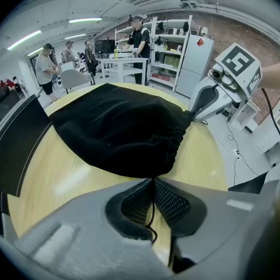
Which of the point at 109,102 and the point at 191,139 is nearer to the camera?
the point at 191,139

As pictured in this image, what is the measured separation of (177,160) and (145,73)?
69.63 inches

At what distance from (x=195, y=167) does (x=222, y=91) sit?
17.3 centimetres

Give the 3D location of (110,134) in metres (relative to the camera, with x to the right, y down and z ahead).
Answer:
(-0.055, -0.010, 0.149)

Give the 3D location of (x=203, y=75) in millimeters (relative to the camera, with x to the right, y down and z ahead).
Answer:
(1436, -1527, 1260)

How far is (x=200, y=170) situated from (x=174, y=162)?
0.049 metres

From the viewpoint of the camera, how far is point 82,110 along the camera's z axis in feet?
0.651

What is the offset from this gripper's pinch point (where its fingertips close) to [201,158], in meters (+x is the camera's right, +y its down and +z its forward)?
(0.088, -0.014, 0.016)

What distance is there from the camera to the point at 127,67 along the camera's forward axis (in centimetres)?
133.0

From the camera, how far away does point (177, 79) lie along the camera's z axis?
1.680 meters

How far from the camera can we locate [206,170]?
0.112 m

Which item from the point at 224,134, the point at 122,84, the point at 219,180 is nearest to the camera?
the point at 219,180

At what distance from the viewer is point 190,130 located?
0.163 m

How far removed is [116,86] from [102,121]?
19.1 centimetres

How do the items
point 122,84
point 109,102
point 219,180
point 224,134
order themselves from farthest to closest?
1. point 224,134
2. point 122,84
3. point 109,102
4. point 219,180

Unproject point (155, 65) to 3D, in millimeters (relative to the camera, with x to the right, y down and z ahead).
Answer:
(381, -2137, 1827)

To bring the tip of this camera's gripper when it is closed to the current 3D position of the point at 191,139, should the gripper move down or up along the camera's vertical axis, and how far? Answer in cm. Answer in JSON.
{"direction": "up", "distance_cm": 5.0}

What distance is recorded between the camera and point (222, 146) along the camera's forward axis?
0.952m

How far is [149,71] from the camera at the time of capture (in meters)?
2.028

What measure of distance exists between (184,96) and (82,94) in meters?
2.304

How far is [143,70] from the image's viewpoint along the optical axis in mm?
1237

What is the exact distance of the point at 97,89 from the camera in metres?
0.256

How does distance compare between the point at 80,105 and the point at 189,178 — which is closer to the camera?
the point at 189,178

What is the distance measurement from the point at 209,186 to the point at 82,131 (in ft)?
0.873

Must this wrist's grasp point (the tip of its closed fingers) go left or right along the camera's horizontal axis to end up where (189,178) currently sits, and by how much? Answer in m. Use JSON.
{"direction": "right", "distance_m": 0.053}

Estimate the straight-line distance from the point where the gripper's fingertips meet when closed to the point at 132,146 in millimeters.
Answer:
56

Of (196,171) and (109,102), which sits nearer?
(196,171)
